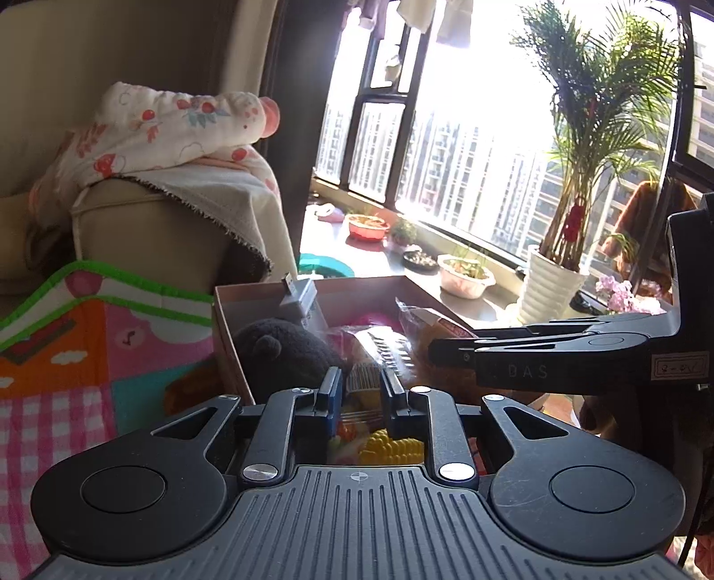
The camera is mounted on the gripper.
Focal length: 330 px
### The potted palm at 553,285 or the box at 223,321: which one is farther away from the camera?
The potted palm.

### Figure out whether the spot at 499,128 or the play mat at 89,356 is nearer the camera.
The play mat at 89,356.

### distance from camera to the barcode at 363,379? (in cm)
~19.7cm.

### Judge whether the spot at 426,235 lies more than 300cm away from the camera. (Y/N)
N.

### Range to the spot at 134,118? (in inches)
~12.5in.

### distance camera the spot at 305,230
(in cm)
~239.3cm.

